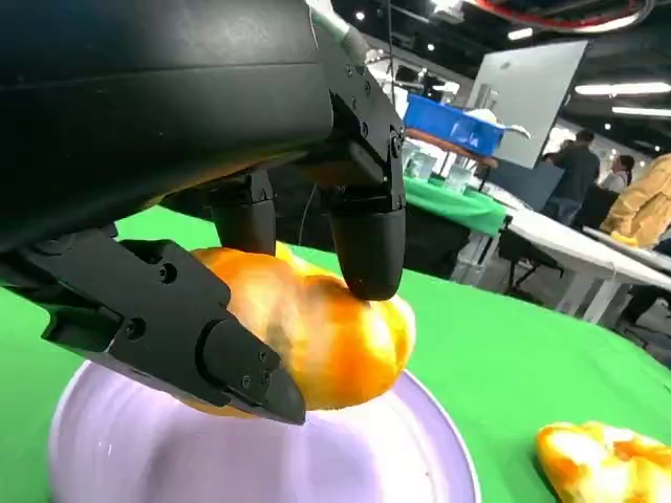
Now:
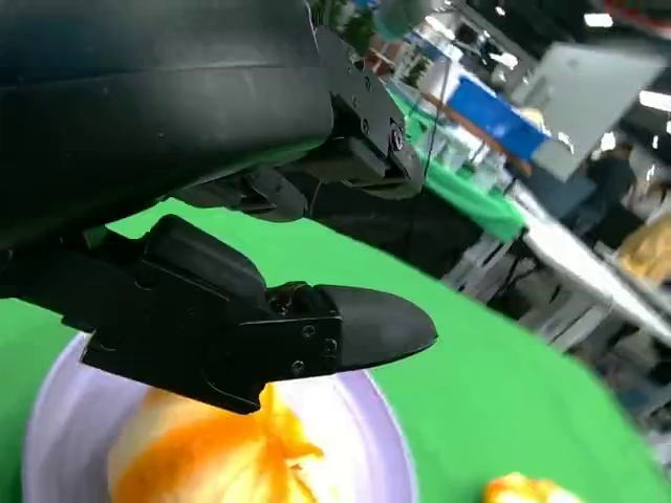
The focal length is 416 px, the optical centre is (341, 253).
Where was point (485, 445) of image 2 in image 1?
[526, 406]
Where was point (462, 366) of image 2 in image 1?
[482, 343]
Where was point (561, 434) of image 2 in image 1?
[600, 386]
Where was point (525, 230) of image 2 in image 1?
[509, 218]
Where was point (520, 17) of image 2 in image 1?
[451, 48]
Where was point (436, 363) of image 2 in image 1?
[455, 344]
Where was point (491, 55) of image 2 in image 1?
[434, 87]
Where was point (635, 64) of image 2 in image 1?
[561, 51]
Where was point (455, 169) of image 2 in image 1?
[426, 178]
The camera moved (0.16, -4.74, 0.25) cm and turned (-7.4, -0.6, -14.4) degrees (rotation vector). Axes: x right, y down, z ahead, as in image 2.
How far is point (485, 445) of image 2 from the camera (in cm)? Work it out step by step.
In image 1: (526, 406)
Lens distortion: small
Without the rotation = (526, 406) rotated by (7.4, 0.6, 14.4) degrees = (487, 388)
Disparity in y = 388 − 445 = -57 px
Pixels from centre = 388 − 253 = 135 px
Depth = (focal length × move down − pixels from centre × move ahead) / disparity = (416 × (-4.74) − 135 × 0.25) / (-57) = (-1971.84 − 33.75) / (-57) = -2005.59 / (-57) = 35.2 cm
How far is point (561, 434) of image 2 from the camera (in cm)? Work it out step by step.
In image 1: (600, 386)
Lens distortion: small
Without the rotation = (600, 386) rotated by (7.4, 0.6, 14.4) degrees = (562, 388)
Disparity in y = 388 − 434 = -46 px
Pixels from centre = 388 − 253 = 135 px
Depth = (focal length × move down − pixels from centre × move ahead) / disparity = (416 × (-4.74) − 135 × 0.25) / (-46) = (-1971.84 − 33.75) / (-46) = -2005.59 / (-46) = 43.6 cm
